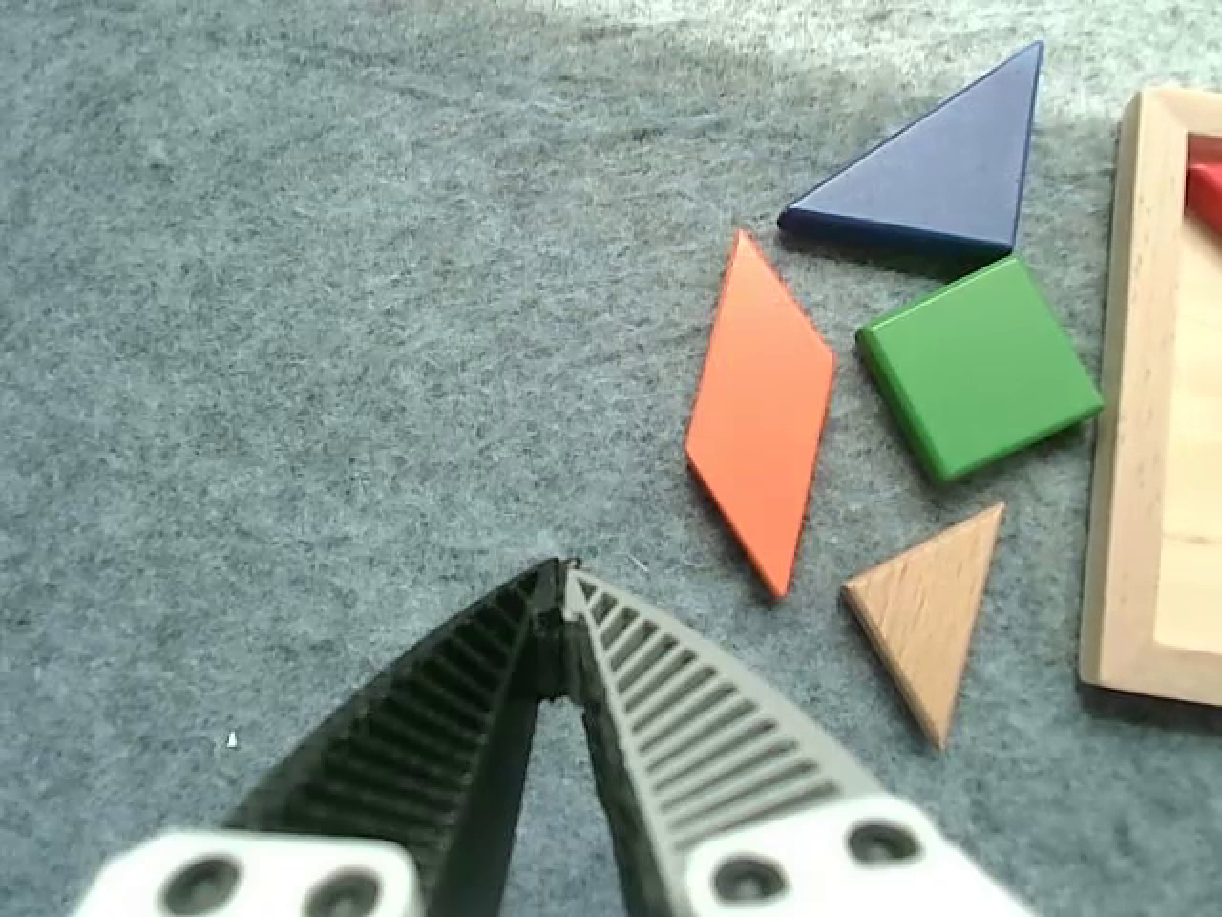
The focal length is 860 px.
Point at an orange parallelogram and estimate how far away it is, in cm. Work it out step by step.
Pixel: (762, 409)
Edge pixels: (696, 401), (823, 428)
Apparent size = sqrt((823 - 696)**2 + (428 - 401)**2) = 130 px
True size ~ 2.5 cm
Depth = focal length * true size / apparent size = 860 * 2.5 / 130 = 16.5 cm
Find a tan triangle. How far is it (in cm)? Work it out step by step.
Pixel: (930, 602)
Edge pixels: (843, 594), (974, 627)
Apparent size = sqrt((974 - 843)**2 + (627 - 594)**2) = 135 px
True size ~ 2.5 cm
Depth = focal length * true size / apparent size = 860 * 2.5 / 135 = 15.9 cm
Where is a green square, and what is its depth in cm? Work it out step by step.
Pixel: (978, 365)
Edge pixels: (890, 413), (1062, 330)
Apparent size = sqrt((1062 - 890)**2 + (413 - 330)**2) = 191 px
True size ~ 3.6 cm
Depth = focal length * true size / apparent size = 860 * 3.6 / 191 = 16.2 cm
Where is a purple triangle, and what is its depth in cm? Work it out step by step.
Pixel: (936, 170)
Edge pixels: (905, 128), (992, 258)
Apparent size = sqrt((992 - 905)**2 + (258 - 128)**2) = 156 px
True size ~ 3.2 cm
Depth = focal length * true size / apparent size = 860 * 3.2 / 156 = 17.6 cm
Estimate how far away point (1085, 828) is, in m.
0.164
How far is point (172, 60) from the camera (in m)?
0.205
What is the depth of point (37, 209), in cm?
20.1
